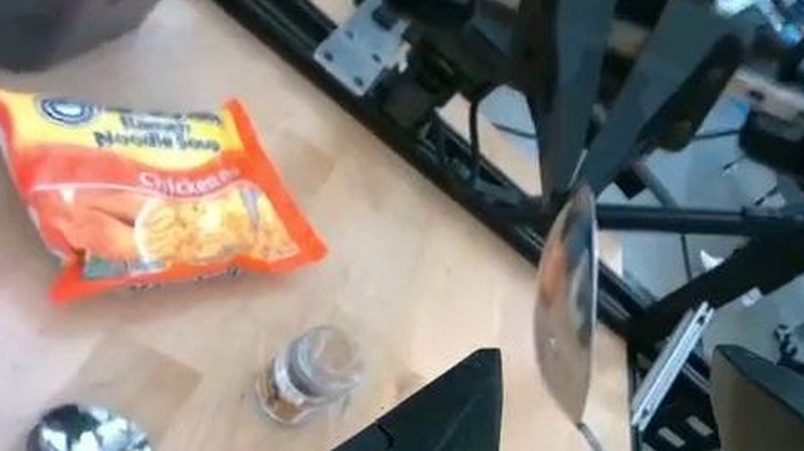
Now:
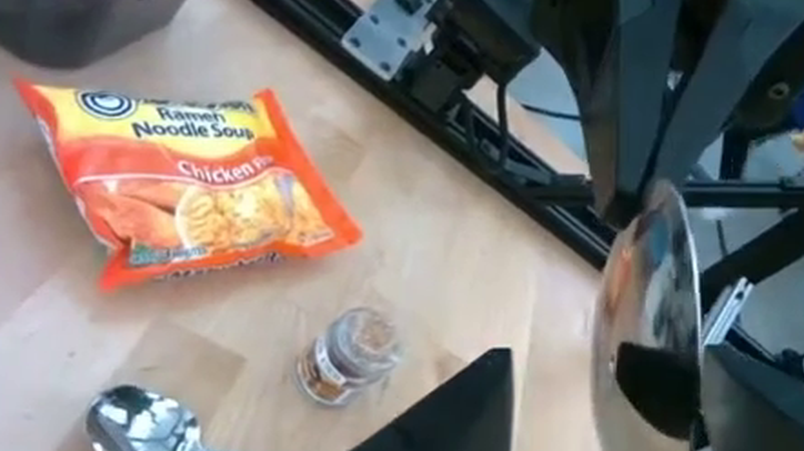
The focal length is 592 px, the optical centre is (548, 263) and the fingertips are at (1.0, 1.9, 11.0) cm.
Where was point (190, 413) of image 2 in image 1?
[139, 434]
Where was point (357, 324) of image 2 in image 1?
[319, 342]
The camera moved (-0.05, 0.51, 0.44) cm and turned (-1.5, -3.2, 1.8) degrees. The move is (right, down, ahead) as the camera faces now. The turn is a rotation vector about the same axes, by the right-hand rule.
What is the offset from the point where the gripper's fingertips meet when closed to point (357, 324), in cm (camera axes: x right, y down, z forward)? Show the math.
In image 1: (319, 342)
Lens distortion: small
Corrected for the turn = (319, 342) rotated by (1.5, 3.2, -1.8) degrees = (359, 331)
Parallax in y = 331 - 324 = 7 px, too small to triangulate
Depth by eye ≈ 31.4 cm
Right of the camera = (x - centre x) × depth / focal length = (357 - 548) × 31.4 / 592 = -10.1 cm
Down from the camera = (y - centre y) × depth / focal length = (324 - 263) × 31.4 / 592 = 3.2 cm
From the fingertips = (right, down, depth) - fingertips = (-10.1, 3.2, 31.4) - (1.0, 1.9, 11.0) = (-11.1, 1.3, 20.4) cm
Between the fingers? no
